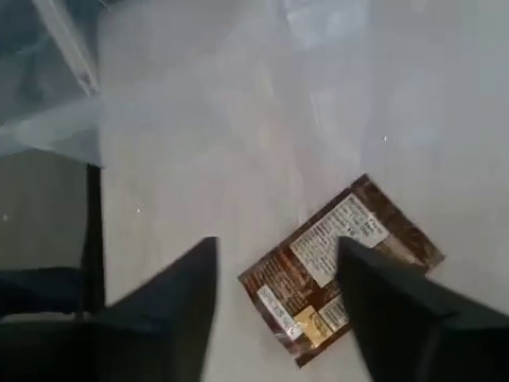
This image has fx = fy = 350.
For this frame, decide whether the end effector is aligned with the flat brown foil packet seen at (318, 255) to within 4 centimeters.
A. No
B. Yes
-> A
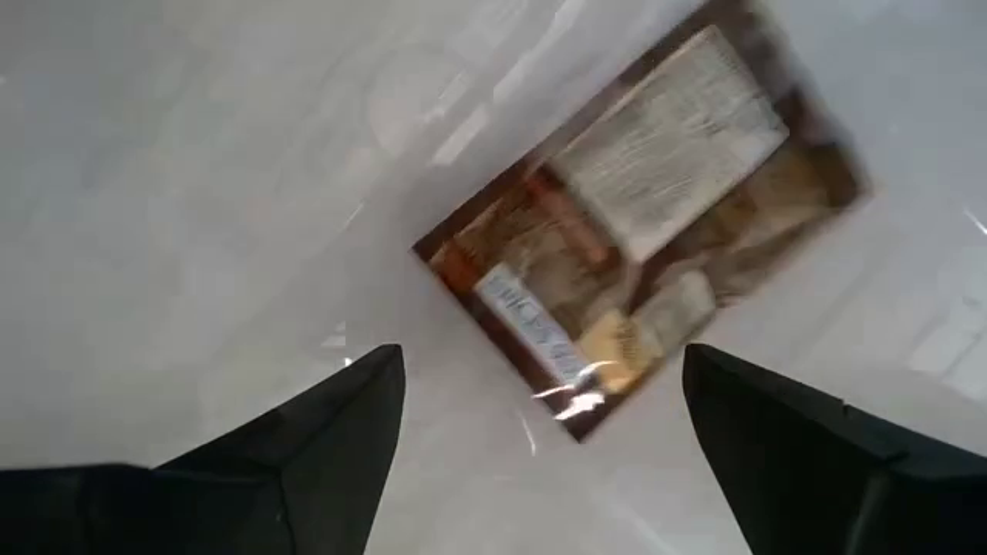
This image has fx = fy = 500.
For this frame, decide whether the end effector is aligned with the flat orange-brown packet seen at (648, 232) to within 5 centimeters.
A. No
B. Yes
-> B
